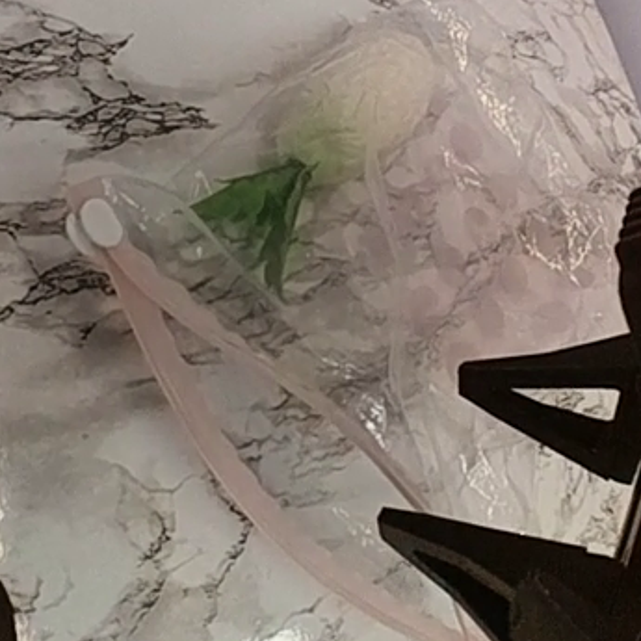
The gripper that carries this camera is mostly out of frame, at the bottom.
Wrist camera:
i need the depth for the bag @ <467, 209>
Reply in plain English.
The camera sees the bag @ <467, 209> at a depth of 36.5 cm.
What side-to-side motion aligns the claw with the bag @ <467, 209>? Reply in plain English.
Lining my fingers up with the bag @ <467, 209> takes a sideways move of 12.5 cm to the right.
